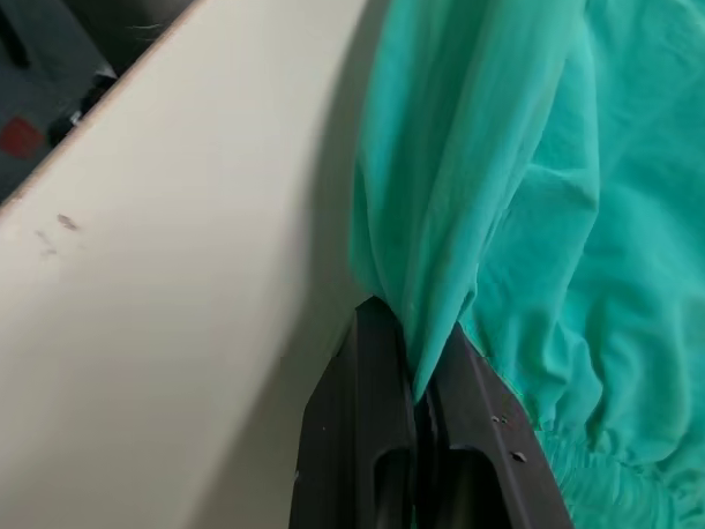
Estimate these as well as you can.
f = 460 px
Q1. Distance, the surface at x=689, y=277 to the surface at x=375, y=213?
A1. About 0.089 meters apart.

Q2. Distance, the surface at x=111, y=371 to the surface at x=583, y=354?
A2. About 0.104 meters apart.

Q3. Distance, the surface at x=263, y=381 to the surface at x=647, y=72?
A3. About 0.119 meters apart.

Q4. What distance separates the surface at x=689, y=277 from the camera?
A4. That's 0.117 meters.

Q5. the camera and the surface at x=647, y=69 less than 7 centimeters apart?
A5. No.

